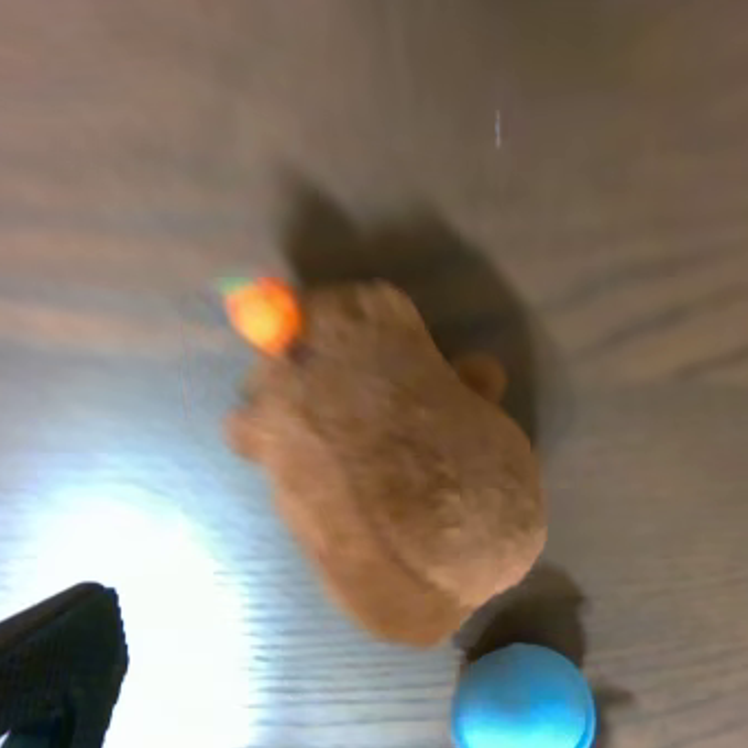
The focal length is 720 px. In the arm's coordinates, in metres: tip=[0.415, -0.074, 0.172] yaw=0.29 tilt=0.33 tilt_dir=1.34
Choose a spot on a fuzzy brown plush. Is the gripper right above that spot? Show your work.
Fuzzy brown plush: at (388, 447)
Spot straight below the gripper: (392, 464)
Error right in the picture ≈ -0.001 m
Error up in the picture ≈ 0.003 m
Picture right, in the arm's axes = (cos(yaw), sin(yaw)) = (cos(0.29), sin(0.29)) = (0.958, 0.286)
Picture up, in the arm's axes = (-sin(yaw), cos(yaw)) = (-0.286, 0.958)
Move = error right × picture right + error up × picture up = -0.001 × (0.958, 0.286) + 0.003 × (-0.286, 0.958) = (-0.002, 0.003) m
Goal = tip + move = (0.415, -0.074) + (-0.002, 0.003) = (0.413, -0.071) m
Distance to move = √((-0.002)² + 0.003²) = 0.004 m
Lined up (within 0.02 m)? 0.004 < 0.02, so yes
